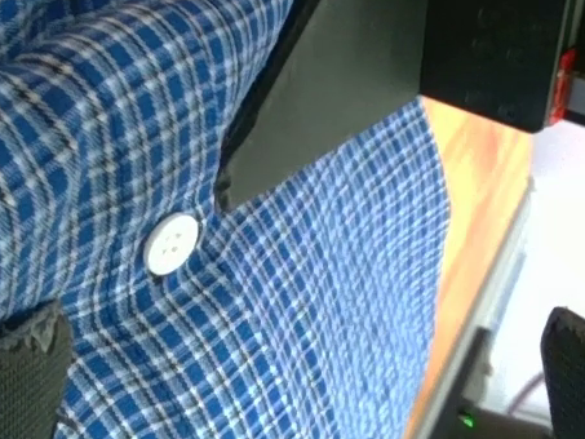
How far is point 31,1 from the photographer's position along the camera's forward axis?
0.142 metres

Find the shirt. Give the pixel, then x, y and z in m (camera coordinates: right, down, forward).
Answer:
(106, 235), at (-0.033, 0.003, 0.148)

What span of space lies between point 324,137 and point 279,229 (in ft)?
0.080

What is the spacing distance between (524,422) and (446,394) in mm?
55

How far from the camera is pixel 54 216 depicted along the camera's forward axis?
0.430 feet

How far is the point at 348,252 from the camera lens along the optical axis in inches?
9.24

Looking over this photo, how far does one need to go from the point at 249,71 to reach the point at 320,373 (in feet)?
0.301

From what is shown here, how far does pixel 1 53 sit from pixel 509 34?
0.120 meters

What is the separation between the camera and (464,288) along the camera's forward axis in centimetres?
56.1

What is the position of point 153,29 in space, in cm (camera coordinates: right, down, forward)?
(-2.4, -3.2, 14.2)

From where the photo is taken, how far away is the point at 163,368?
0.173 metres

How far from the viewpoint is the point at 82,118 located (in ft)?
0.429

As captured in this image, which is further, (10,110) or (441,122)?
(441,122)

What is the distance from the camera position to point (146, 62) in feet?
0.458

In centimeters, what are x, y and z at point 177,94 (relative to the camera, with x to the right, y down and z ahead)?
(-2.0, -2.2, 14.6)

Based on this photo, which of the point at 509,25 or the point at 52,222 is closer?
the point at 52,222

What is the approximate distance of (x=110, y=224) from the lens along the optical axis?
14.7 cm

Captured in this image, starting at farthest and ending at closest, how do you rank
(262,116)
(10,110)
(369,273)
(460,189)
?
1. (460,189)
2. (369,273)
3. (262,116)
4. (10,110)
